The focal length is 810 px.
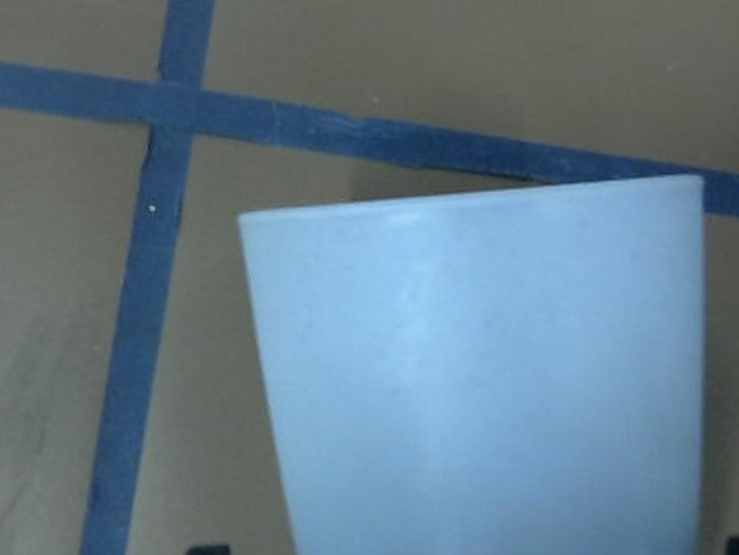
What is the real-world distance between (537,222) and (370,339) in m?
0.030

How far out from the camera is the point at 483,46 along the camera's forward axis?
18.4 centimetres

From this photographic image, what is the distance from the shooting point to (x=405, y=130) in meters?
0.184

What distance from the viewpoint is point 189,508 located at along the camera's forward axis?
18.4 centimetres

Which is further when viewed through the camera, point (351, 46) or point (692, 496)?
point (351, 46)

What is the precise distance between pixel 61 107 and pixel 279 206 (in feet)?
0.174

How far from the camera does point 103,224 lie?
0.185 metres

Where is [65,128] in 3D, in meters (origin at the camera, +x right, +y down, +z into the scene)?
(-0.068, -0.033, 0.185)

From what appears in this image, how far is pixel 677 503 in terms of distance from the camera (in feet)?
0.424

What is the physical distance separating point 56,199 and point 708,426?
157 millimetres

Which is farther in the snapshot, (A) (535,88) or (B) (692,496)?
(A) (535,88)

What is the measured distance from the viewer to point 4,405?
18.4cm

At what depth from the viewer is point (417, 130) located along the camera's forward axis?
184mm

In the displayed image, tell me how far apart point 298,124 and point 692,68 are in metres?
0.092

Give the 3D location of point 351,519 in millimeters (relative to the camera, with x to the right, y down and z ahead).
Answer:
(-3, 38, 128)

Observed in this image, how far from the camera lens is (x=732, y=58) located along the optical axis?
0.604 ft

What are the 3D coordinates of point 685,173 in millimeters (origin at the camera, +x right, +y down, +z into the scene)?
(73, -24, 184)

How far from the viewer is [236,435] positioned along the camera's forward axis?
185mm

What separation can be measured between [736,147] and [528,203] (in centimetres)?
9.8

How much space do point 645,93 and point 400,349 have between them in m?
0.104
